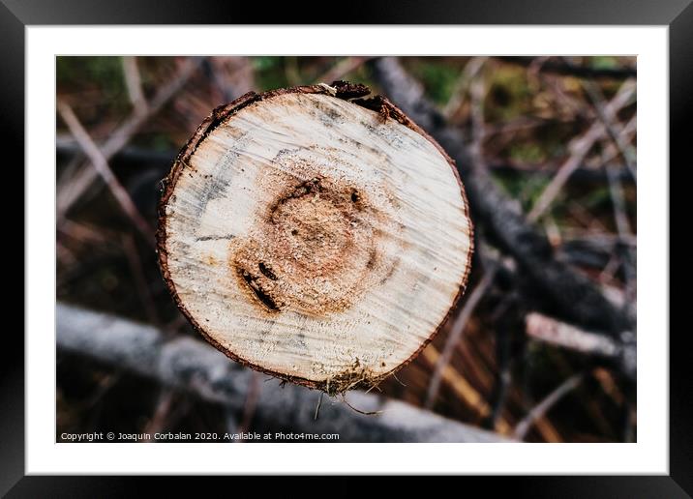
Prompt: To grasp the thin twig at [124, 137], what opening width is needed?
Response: 0.4 in.

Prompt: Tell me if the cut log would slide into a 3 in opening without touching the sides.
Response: No.

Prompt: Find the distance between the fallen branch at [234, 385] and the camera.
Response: 13.3 in.

